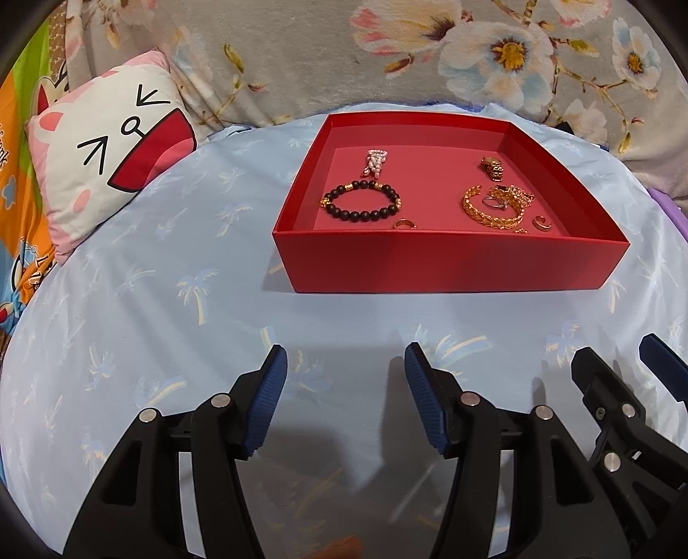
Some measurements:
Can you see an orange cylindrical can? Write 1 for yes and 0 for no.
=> 0
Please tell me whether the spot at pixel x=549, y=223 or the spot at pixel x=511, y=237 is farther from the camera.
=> the spot at pixel x=549, y=223
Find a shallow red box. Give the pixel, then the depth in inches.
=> x=447, y=267, 5 in
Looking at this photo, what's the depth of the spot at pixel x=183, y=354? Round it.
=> around 5 in
